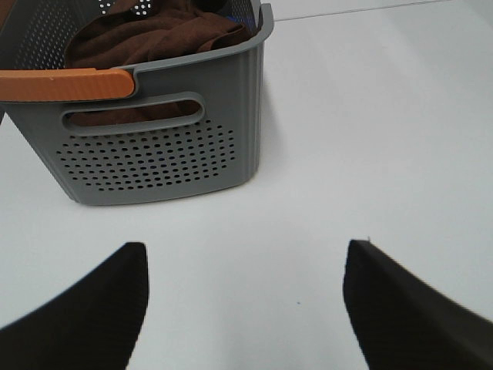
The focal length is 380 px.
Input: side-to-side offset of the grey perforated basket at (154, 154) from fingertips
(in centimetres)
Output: Left by 8.6 centimetres
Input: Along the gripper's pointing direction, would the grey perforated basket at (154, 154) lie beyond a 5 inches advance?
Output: Yep
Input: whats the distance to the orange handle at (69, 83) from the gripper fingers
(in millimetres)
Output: 236 millimetres
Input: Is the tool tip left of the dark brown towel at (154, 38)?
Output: Nope
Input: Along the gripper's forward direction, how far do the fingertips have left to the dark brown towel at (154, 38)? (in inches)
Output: 13.4 inches
